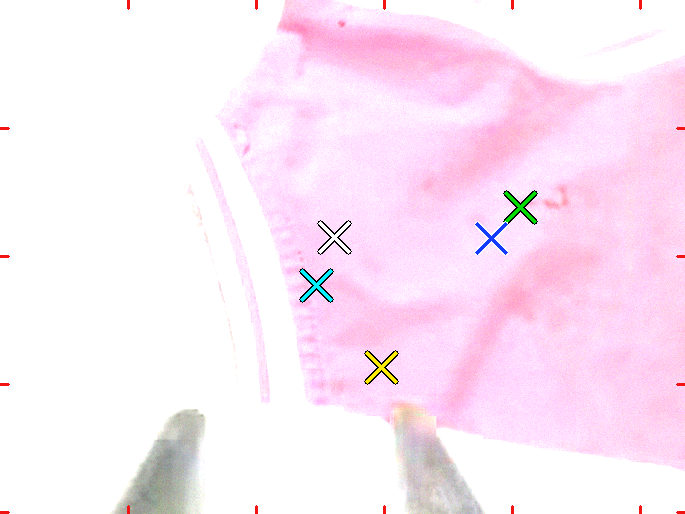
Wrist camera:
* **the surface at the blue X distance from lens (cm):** 19.0
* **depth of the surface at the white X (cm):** 17.2
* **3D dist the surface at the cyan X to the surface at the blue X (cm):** 5.3
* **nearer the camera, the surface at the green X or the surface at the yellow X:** surface at the yellow X
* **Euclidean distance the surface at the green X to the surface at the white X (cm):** 6.0
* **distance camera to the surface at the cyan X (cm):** 16.4
